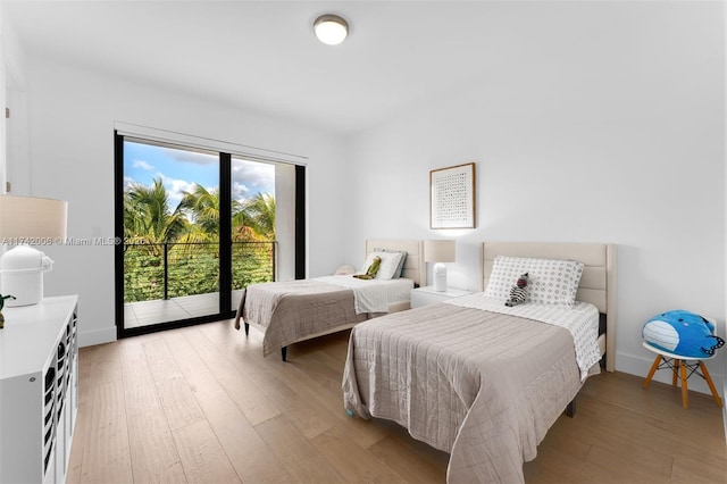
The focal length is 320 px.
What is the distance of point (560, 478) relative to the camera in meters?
1.47

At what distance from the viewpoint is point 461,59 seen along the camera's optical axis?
2984mm

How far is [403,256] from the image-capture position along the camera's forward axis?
4.15m

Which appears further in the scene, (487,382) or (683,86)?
(683,86)

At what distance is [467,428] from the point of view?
1327mm

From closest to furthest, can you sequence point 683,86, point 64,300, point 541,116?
point 64,300 < point 683,86 < point 541,116

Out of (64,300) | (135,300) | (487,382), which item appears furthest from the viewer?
(135,300)

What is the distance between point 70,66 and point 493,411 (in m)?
4.54

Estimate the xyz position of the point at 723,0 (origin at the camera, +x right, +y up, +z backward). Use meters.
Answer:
(2.45, 1.65, -2.16)

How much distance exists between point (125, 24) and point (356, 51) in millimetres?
1852

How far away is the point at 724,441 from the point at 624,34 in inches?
113

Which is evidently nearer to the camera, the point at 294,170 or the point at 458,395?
the point at 458,395

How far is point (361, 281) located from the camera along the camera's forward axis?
3.83 meters

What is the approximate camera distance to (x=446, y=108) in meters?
3.76

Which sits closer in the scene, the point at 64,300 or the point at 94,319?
the point at 64,300

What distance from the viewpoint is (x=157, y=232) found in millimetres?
3895

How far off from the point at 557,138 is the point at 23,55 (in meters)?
4.83

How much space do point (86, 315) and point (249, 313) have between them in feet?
5.22

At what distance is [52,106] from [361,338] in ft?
12.0

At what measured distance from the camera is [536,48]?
2.83 metres

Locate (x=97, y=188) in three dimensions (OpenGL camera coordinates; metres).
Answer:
(-2.73, 0.55, -3.24)

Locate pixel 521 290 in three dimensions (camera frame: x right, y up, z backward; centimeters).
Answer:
(129, -39, -258)

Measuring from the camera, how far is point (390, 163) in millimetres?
4535
